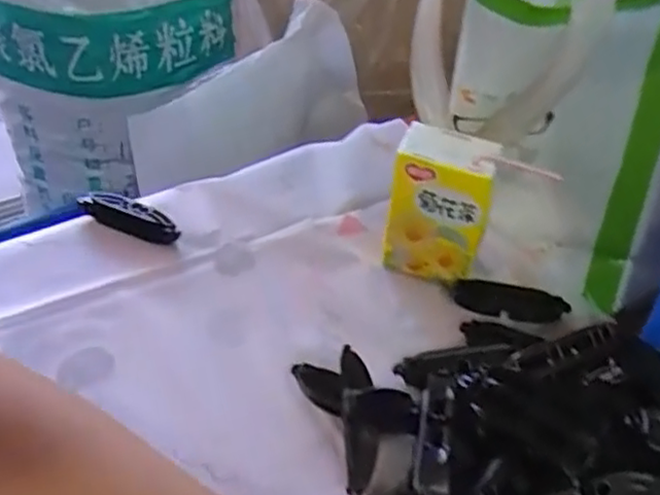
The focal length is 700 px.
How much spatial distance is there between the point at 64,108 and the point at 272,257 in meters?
0.58

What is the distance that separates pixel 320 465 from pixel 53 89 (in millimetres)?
707

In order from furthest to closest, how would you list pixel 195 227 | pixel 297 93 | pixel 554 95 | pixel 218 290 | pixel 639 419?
pixel 297 93 → pixel 195 227 → pixel 218 290 → pixel 554 95 → pixel 639 419

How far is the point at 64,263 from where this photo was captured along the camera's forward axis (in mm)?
499

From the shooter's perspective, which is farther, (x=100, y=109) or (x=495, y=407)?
(x=100, y=109)

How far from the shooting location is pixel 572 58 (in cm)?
37.2

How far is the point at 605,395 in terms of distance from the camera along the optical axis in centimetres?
37.6

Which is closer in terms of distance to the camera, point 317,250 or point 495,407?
point 495,407

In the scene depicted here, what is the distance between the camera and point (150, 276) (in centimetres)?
49.6

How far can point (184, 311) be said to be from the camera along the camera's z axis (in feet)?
1.57

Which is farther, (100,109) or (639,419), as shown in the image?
(100,109)

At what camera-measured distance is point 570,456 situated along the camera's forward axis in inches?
14.07

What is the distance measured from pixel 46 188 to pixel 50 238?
0.57m

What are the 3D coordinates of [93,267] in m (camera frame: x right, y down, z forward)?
(-0.162, 0.012, 0.502)

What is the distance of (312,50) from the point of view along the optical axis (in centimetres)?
85.2

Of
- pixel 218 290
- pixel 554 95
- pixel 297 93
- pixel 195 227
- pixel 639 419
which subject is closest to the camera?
pixel 639 419

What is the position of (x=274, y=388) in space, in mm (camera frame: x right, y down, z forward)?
(-33, 85, 438)

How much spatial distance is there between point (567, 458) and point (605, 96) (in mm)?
246

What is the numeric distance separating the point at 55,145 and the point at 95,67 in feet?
0.47

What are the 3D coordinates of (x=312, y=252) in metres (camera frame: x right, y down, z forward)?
(-0.012, 0.003, 0.520)

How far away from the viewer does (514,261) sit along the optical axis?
512 mm

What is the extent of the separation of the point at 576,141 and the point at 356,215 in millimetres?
178

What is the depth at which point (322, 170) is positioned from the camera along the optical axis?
0.57 m
